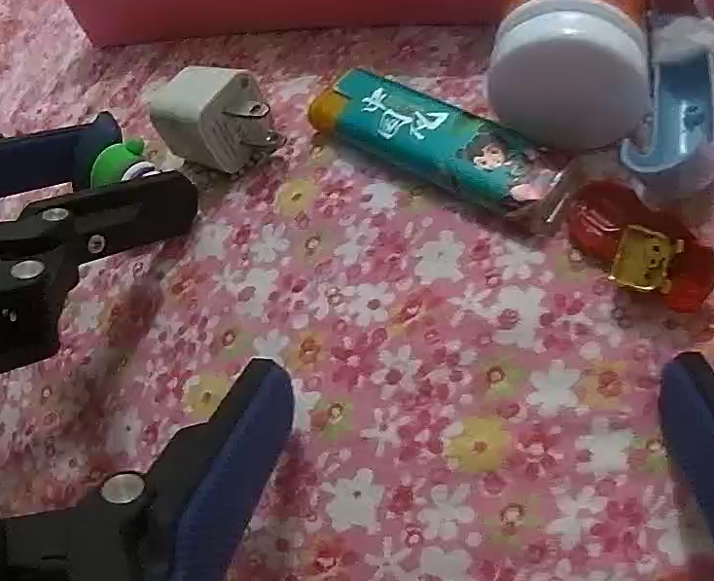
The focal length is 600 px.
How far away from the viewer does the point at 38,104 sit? 259 mm
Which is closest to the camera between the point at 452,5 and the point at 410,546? The point at 410,546
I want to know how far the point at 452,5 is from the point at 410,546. 156 mm
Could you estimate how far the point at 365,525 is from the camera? 121 mm
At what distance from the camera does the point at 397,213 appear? 155 mm
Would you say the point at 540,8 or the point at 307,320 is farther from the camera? The point at 307,320
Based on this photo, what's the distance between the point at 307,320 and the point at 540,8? 95 mm
